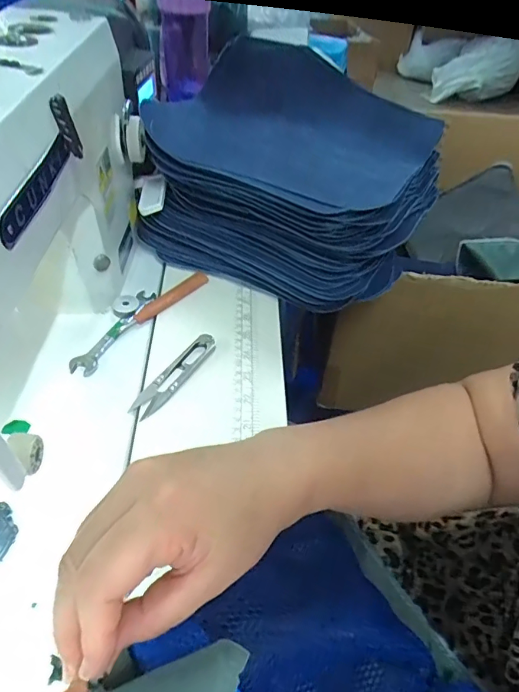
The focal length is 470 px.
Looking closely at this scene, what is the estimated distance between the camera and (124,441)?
0.370 m

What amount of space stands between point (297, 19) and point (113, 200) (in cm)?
112.9

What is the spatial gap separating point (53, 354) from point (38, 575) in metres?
0.187

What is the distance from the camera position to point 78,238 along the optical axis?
1.306 ft

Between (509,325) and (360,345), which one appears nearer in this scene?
(509,325)

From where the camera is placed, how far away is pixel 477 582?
0.385 m

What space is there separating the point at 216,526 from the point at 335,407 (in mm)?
552

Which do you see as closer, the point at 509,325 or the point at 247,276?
the point at 247,276

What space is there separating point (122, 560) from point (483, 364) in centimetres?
56.1

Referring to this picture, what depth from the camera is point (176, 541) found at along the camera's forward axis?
0.180 m

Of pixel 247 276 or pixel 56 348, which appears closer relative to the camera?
pixel 56 348

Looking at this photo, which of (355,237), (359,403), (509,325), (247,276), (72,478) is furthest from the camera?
(359,403)

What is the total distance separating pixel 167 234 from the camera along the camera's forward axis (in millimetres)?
536

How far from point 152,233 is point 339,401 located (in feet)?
1.209

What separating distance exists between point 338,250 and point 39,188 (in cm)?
27.0

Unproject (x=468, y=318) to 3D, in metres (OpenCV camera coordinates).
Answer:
(0.252, -0.033, 0.568)

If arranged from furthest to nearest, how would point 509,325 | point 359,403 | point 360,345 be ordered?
point 359,403, point 360,345, point 509,325

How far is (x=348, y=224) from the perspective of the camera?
1.406 ft

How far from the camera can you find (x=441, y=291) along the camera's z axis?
1.800ft

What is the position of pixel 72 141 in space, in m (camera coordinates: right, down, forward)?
(-0.125, -0.137, 0.316)

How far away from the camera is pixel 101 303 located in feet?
1.538

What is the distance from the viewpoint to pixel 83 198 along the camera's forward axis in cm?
37.1

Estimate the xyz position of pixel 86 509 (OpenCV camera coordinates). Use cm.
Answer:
(-12.0, 11.3, 32.7)
